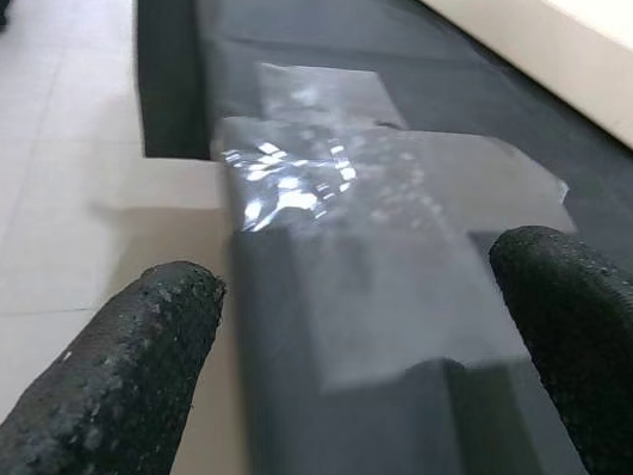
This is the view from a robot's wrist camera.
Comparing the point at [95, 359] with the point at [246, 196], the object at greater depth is the point at [246, 196].
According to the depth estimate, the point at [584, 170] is 23.7 cm from the camera.
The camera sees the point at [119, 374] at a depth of 6.5 cm.
